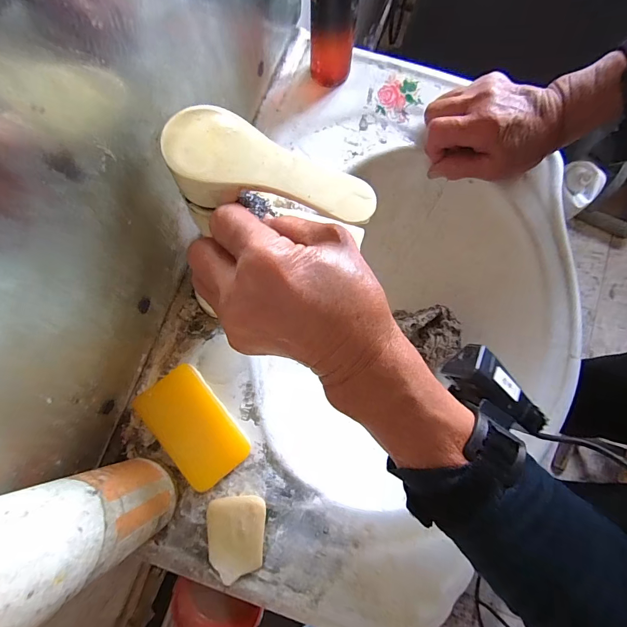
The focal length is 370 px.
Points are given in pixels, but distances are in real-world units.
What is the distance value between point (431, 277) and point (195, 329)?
0.312 m

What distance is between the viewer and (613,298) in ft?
4.051

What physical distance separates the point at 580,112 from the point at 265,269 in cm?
37.7

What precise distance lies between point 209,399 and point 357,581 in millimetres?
202

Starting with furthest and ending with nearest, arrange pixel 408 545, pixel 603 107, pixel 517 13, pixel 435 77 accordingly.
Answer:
pixel 517 13 > pixel 435 77 > pixel 603 107 > pixel 408 545

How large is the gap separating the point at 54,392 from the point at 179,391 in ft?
0.372

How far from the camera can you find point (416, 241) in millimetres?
495

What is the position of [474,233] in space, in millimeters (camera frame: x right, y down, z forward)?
(193, -95, 455)

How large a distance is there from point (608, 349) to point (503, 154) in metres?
1.101

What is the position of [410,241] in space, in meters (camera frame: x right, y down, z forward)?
(0.128, -0.095, 0.498)

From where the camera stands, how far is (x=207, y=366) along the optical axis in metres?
0.341

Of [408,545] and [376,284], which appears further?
[408,545]

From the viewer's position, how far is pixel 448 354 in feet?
1.346

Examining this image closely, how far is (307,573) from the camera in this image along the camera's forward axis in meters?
0.302

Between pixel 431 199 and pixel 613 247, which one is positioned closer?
pixel 431 199

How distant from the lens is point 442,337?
16.33 inches

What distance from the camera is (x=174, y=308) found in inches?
13.67

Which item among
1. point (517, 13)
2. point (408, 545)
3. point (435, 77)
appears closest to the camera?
point (408, 545)

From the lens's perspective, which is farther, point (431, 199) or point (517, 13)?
point (517, 13)

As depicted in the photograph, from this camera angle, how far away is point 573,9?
0.892m

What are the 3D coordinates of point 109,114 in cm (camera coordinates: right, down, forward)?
(-13.2, -12.7, 23.5)

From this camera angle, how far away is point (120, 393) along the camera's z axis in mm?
303

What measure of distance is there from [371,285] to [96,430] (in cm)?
24.3
